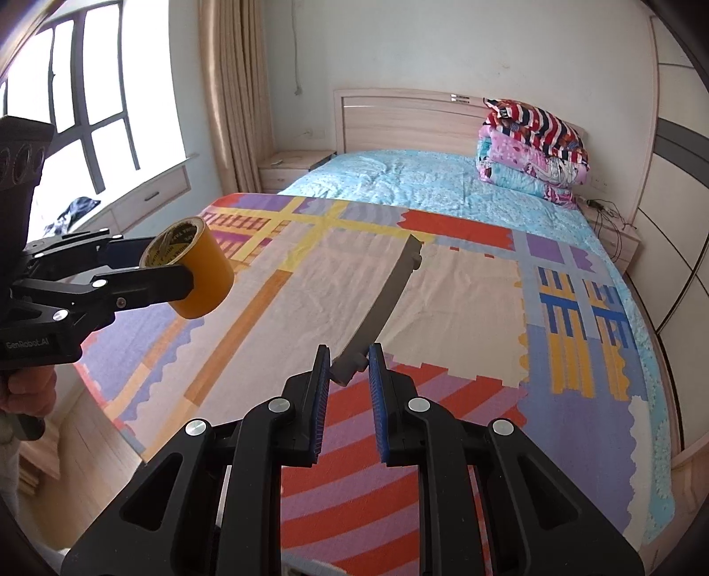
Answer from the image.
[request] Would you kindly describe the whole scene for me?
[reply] This is a bedroom with a wooden-headboard bed, a window with a tan curtain on the left and pale panelled doors on the right. A large sheet-like surface with colourful patches and stripes is in front of the camera, over the bed area. Two black grippers reach into view, one with a roll of yellow tape and the other with a grey strip at its tips.
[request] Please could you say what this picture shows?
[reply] It shows two black grippers handling a roll of yellow tape and a grey strip above a colourful patterned surface in a bedroom.
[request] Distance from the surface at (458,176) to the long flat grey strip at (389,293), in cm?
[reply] roughly 143 centimetres
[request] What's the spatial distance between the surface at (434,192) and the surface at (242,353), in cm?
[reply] Close to 113 centimetres.
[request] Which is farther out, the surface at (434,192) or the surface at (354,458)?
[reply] The surface at (434,192) is deeper.
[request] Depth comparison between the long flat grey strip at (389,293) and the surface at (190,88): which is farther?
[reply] That's the surface at (190,88).
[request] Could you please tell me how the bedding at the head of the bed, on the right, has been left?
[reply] Folded and stacked in a pile
